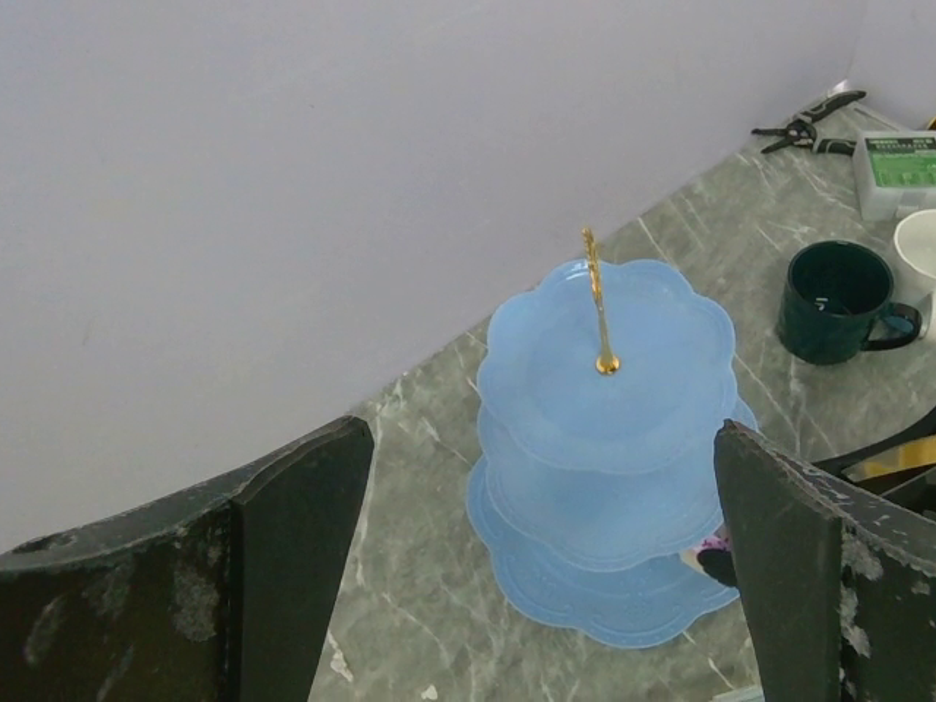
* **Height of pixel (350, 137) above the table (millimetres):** 250
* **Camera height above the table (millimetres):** 533
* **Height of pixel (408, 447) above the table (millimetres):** 0
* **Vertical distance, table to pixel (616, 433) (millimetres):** 203
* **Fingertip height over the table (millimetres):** 400
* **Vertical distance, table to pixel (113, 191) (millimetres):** 296
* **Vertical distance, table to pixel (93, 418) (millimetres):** 151
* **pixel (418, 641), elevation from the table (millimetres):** 0
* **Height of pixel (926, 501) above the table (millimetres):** 209
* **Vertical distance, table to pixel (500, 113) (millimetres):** 204
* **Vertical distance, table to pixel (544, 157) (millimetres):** 140
